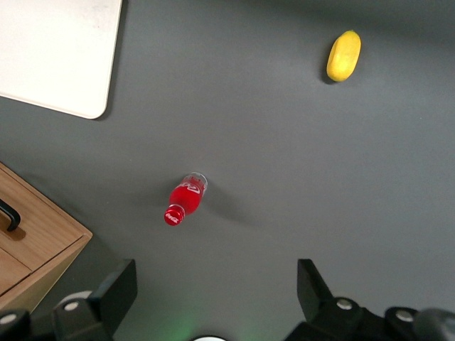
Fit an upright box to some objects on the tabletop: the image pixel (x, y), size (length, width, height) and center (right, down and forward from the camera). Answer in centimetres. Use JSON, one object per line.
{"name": "red plastic bottle", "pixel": [185, 198], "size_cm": [4.7, 3.9, 19.2], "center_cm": [-6.8, 3.9, 50.0]}

